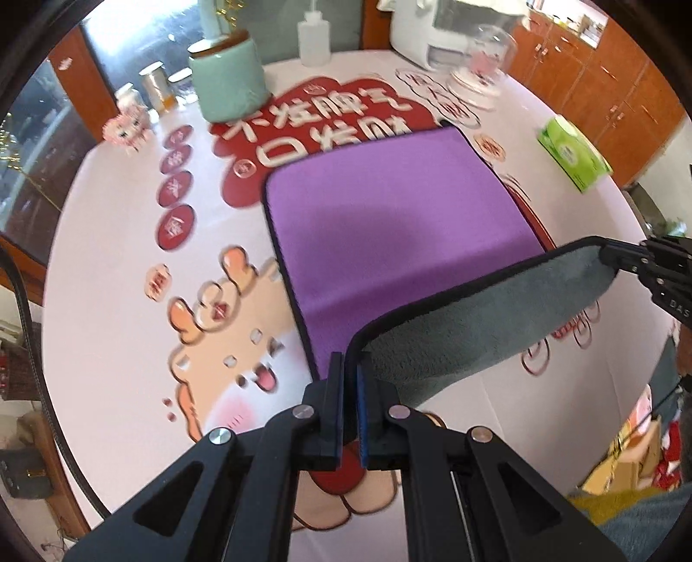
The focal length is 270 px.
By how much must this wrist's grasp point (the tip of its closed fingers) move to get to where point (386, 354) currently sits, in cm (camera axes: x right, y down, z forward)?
(2.2, -0.3, 0.2)

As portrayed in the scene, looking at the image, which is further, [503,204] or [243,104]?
[243,104]

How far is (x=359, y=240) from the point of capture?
0.243 metres

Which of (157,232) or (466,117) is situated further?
(466,117)

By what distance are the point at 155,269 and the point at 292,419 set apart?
0.258 metres

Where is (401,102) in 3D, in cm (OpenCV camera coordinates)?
(9.3, -30.8, 34.2)

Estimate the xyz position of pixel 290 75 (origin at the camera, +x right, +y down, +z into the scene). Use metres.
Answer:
(-0.101, -0.414, 0.375)

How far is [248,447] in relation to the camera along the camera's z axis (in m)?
0.062

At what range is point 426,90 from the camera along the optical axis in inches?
14.36

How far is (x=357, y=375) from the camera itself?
101 millimetres

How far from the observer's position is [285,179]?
0.882 ft

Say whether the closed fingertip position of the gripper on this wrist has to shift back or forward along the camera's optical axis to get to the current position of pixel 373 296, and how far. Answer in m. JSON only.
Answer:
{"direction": "forward", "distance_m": 0.095}

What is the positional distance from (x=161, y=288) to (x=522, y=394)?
14.81 inches

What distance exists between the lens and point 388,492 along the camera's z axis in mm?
174

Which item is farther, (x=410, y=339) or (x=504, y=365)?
(x=504, y=365)

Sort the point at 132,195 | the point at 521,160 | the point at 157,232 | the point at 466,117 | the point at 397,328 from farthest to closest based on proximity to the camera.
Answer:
the point at 466,117, the point at 521,160, the point at 132,195, the point at 157,232, the point at 397,328

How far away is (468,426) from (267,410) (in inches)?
6.78

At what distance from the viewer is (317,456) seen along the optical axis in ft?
0.205

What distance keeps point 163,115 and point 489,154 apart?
59.0 cm

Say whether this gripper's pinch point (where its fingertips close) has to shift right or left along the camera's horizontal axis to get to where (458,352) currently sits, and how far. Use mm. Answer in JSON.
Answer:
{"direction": "right", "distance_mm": 68}

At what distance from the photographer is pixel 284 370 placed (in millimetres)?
208

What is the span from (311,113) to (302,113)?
1.4 centimetres

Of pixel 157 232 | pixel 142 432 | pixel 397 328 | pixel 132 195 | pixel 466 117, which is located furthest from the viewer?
pixel 466 117

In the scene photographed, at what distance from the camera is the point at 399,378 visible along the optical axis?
0.134 metres

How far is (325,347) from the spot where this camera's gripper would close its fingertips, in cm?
8.2

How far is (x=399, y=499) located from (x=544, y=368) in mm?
190

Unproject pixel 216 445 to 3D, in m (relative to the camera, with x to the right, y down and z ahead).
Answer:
(-0.034, 0.041, 0.057)
